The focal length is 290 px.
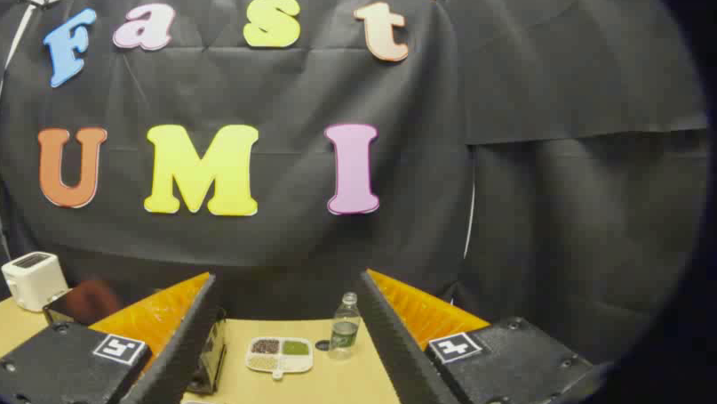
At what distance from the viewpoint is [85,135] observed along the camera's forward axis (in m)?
0.55

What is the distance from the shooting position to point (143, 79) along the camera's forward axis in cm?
60.5

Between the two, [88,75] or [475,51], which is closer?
[88,75]

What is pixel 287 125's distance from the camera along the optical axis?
772 millimetres

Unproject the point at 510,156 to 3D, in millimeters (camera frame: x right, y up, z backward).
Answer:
(477, 133, -782)

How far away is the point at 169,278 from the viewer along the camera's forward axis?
2.317 ft

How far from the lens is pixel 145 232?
2.177 ft

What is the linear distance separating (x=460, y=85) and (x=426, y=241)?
0.61 meters

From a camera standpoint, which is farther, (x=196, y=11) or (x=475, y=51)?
(x=475, y=51)

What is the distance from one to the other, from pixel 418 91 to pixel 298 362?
0.93 meters

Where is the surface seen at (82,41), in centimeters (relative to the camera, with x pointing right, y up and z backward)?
(-87.8, 59.1, -45.5)

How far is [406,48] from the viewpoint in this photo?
0.84 metres

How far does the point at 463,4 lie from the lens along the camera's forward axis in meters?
0.79

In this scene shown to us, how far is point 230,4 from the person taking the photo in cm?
65.6

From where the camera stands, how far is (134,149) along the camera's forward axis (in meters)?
0.62

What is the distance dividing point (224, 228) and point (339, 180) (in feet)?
1.21

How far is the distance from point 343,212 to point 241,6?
2.708 ft

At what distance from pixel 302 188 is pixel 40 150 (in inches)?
36.51

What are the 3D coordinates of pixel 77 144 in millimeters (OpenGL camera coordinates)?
(-839, 171, -541)

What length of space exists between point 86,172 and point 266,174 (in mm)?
579

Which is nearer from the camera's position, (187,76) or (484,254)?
(187,76)
